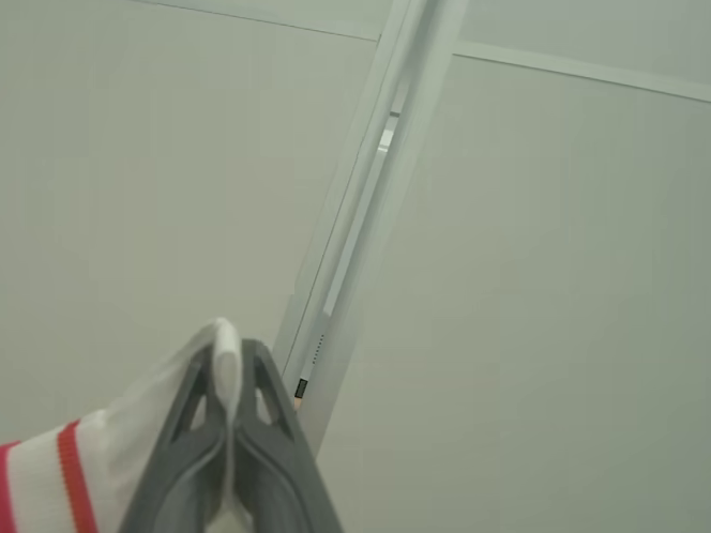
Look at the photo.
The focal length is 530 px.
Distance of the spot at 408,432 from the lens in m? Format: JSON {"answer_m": 0.533}
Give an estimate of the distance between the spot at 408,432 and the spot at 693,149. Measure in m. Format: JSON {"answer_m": 0.387}
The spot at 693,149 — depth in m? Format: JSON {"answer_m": 0.598}
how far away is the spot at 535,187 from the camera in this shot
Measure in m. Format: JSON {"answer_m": 0.598}
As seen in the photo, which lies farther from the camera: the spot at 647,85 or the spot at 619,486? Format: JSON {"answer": "spot at 647,85"}
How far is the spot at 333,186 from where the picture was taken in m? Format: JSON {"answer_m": 0.615}
